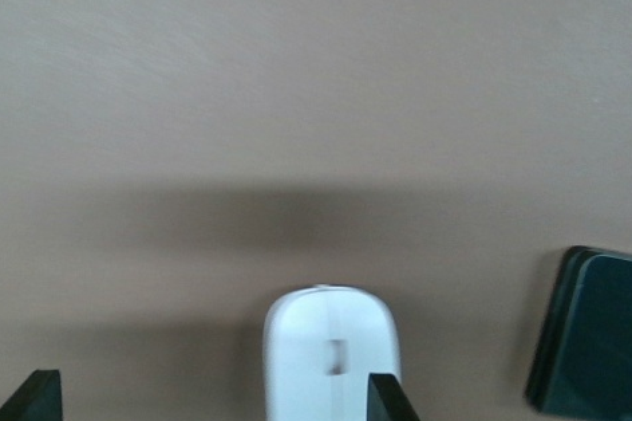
Operator: Estimate the straight-line distance from the gripper tips to the white mouse.
Robot: 86 millimeters
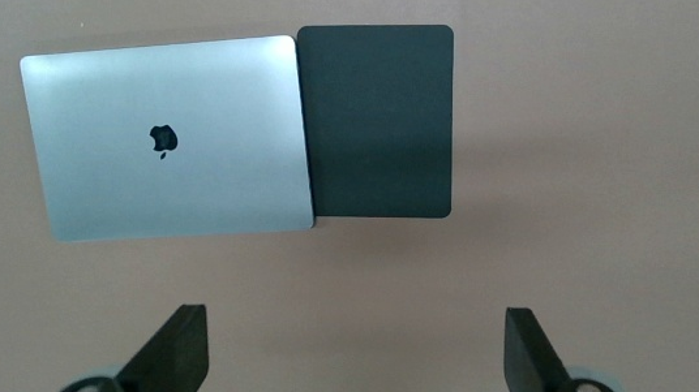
Operator: Estimate the straight-line distance from the gripper tips to the laptop @ [171, 138].
Robot: 437 millimeters
